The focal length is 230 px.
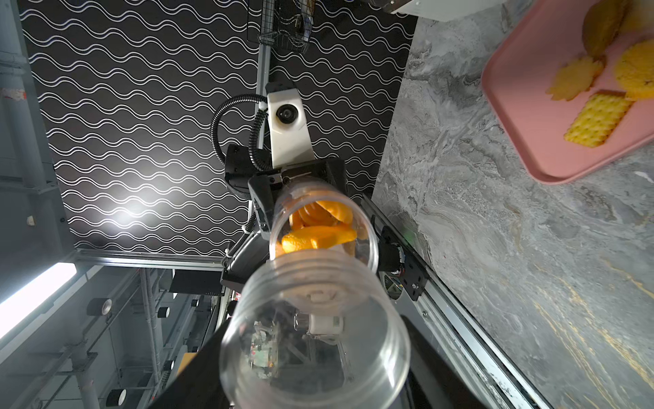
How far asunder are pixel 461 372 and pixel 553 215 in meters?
0.32

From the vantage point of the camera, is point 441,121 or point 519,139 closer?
point 519,139

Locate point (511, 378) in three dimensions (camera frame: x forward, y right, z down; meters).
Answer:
(0.302, 0.257, 0.219)

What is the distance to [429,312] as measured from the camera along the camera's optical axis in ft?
1.48

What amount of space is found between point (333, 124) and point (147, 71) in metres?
0.52

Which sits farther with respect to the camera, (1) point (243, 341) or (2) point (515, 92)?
(2) point (515, 92)

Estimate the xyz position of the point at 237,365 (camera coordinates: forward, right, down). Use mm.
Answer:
(75, -26, 51)

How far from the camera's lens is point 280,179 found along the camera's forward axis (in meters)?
0.24

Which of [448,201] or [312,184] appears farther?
[448,201]

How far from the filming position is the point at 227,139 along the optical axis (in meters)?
0.68

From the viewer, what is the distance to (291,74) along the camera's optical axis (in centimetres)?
66.4

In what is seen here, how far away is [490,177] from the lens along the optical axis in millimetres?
355

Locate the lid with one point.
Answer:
[314,336]

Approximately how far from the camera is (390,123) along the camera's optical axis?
755mm

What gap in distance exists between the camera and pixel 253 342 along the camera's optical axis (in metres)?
0.08

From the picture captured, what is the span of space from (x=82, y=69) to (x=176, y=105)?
0.22 meters

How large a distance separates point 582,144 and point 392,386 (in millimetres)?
329

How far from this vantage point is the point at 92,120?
61.5 cm
